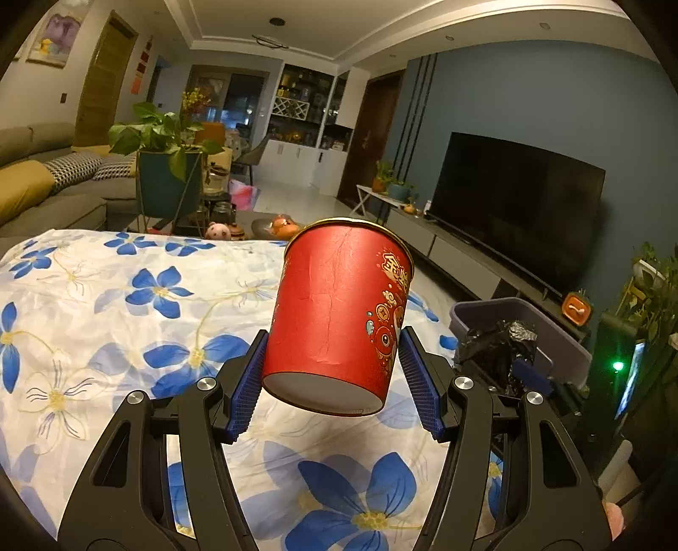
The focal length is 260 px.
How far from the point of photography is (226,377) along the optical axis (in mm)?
80

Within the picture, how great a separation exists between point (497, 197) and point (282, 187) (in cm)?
349.5

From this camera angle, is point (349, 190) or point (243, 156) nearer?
point (243, 156)

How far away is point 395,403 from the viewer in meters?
0.19

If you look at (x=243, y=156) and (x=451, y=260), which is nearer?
(x=451, y=260)

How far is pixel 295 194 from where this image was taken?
3.85 m

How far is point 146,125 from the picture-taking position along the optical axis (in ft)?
1.14

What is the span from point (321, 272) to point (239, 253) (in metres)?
0.34

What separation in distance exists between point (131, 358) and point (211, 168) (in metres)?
0.90

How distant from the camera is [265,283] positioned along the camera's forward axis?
13.07 inches

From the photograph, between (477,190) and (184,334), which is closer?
(184,334)

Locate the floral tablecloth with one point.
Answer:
(106, 322)

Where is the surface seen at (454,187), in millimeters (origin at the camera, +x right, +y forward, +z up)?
(1016, 1969, 714)

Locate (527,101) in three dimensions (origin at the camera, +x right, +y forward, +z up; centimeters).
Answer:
(152.6, 128.1, 135.0)

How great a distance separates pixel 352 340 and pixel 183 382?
16.8cm

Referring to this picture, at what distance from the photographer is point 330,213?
10.633ft

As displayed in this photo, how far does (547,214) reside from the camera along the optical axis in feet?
3.95

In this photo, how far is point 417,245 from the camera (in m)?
2.06
